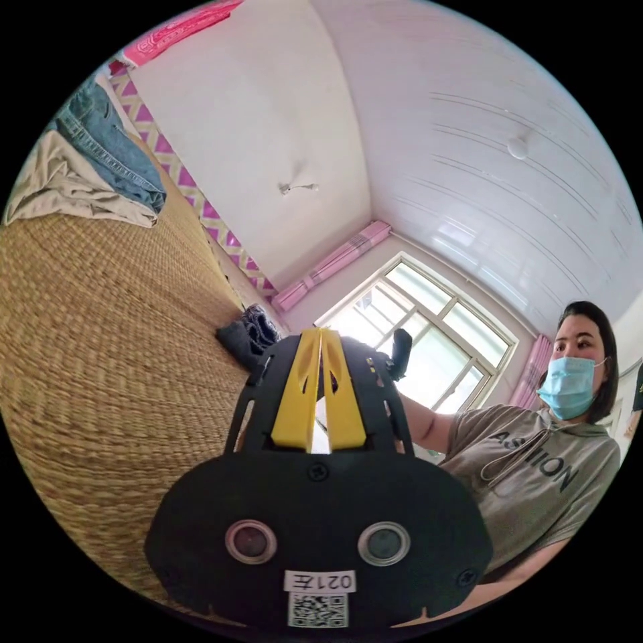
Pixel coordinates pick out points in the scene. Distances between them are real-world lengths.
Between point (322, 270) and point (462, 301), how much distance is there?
225.7 cm

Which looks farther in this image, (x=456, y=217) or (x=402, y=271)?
(x=402, y=271)

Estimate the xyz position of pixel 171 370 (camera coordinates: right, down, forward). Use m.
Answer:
(-0.163, 0.047, 0.158)

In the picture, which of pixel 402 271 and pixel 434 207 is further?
pixel 402 271

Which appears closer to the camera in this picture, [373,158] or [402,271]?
[373,158]

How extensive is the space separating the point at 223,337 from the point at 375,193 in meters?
3.39

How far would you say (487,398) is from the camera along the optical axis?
1838 mm

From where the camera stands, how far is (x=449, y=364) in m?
2.22

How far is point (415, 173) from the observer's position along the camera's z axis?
186.7cm

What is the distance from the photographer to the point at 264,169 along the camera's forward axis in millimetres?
1645

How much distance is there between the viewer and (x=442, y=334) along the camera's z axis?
238.9 cm

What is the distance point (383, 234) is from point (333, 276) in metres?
1.21

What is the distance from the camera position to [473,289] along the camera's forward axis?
237.6 centimetres

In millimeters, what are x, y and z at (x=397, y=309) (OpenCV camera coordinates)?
(1092, -239, 2712)

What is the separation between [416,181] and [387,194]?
604mm

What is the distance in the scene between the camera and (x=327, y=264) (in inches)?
112.19

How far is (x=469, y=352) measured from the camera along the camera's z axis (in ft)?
7.06

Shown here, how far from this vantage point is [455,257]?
7.873 ft

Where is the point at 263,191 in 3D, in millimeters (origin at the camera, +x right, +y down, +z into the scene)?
(-728, -1584, 1840)

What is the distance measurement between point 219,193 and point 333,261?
187.8cm

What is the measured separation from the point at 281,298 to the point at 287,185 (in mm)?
1568
